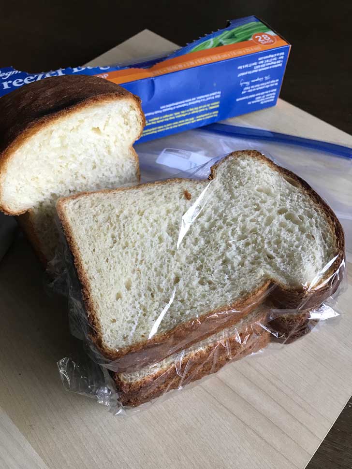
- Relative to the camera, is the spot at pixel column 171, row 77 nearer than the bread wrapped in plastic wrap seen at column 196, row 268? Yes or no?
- No.
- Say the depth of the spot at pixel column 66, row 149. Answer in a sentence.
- In camera coordinates, the spot at pixel column 66, row 149 has a depth of 341 mm.
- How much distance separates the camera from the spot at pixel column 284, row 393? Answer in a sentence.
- The spot at pixel column 284, row 393 sits 334 mm from the camera.
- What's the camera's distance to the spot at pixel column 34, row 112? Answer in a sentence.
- Along the camera's viewing axis, the spot at pixel column 34, row 112 is 329 mm out.
